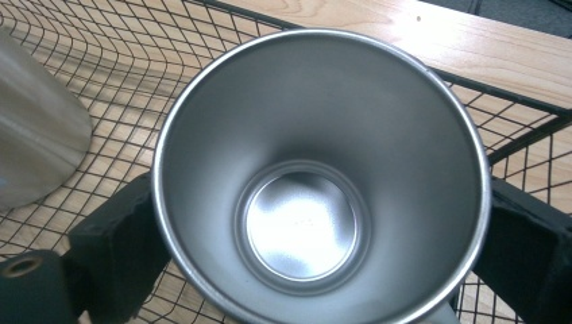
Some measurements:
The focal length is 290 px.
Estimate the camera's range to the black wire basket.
21.5 cm
